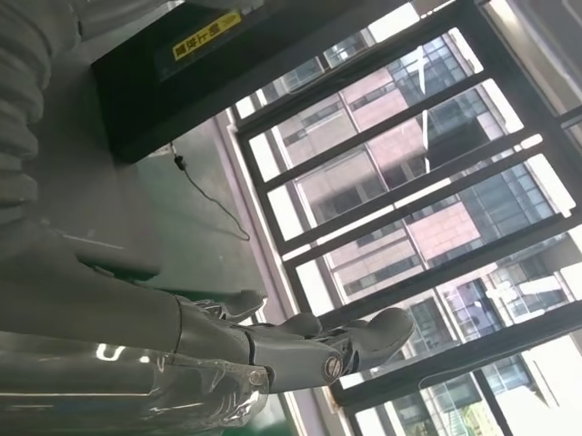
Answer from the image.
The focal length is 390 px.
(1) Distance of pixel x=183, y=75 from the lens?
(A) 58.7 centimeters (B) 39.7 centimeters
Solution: (B) 39.7 centimeters
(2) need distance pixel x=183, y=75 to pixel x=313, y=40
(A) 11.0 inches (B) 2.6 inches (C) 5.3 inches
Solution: (C) 5.3 inches
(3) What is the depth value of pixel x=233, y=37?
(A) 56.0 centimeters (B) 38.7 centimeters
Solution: (B) 38.7 centimeters
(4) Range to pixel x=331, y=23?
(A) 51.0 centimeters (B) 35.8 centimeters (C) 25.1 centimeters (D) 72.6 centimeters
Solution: (B) 35.8 centimeters
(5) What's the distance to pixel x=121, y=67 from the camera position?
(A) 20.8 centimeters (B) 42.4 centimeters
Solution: (B) 42.4 centimeters
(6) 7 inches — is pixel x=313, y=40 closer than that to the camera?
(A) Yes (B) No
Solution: (B) No
